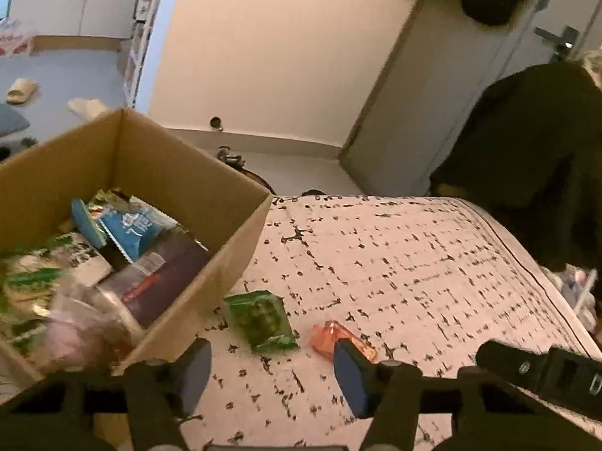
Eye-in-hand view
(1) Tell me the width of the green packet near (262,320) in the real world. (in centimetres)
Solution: My estimate is 3.8 cm.
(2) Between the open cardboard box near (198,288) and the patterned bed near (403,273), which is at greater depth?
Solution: The patterned bed, by depth.
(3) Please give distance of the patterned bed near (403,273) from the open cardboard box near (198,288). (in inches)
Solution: Roughly 11.2 in.
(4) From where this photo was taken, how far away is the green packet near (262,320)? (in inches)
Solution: The depth is 10.3 in.
